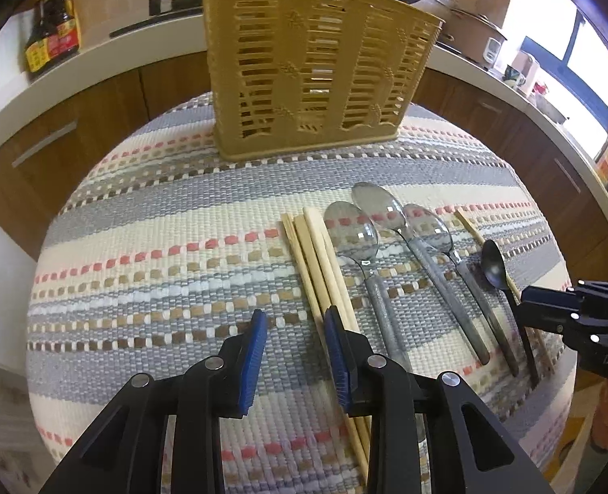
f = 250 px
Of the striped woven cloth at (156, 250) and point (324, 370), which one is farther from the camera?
the striped woven cloth at (156, 250)
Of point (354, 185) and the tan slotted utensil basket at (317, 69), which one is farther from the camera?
point (354, 185)
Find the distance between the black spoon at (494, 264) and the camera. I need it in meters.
0.156 meters
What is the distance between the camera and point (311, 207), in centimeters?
16.9 centimeters
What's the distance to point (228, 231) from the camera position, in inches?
6.2 inches
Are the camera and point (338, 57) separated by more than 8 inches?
no
